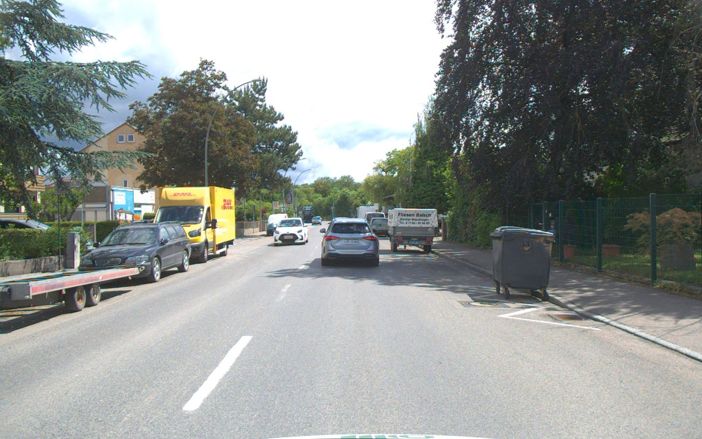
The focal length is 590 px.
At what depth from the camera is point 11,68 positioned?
13.9 meters

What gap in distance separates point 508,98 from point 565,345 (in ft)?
39.8

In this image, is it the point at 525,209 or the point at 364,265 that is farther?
the point at 525,209

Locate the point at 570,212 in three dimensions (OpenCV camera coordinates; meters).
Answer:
(6.51, -0.10, 17.93)

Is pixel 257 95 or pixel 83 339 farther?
pixel 257 95

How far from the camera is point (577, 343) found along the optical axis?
7334 mm

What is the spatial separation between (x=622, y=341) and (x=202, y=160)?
36928 millimetres

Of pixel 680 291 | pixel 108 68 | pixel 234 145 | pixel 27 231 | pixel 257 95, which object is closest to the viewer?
pixel 680 291

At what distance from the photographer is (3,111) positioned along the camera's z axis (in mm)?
13129

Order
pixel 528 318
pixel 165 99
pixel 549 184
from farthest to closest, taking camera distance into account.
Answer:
pixel 165 99 → pixel 549 184 → pixel 528 318

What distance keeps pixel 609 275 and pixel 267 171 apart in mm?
36778

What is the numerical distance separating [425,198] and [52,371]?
37042 mm

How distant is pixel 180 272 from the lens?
17.6 meters

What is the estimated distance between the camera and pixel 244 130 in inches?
1725

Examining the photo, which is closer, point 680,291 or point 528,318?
point 528,318

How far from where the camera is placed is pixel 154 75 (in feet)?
52.8

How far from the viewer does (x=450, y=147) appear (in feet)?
69.8

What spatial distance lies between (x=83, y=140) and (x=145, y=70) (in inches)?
94.0

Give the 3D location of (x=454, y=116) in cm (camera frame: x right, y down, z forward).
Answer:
(351, -338, 2118)

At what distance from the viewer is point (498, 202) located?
20.4 m

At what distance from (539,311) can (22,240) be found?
14538mm

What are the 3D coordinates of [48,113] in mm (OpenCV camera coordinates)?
(-7419, -2338, 14192)

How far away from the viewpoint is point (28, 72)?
1417 centimetres
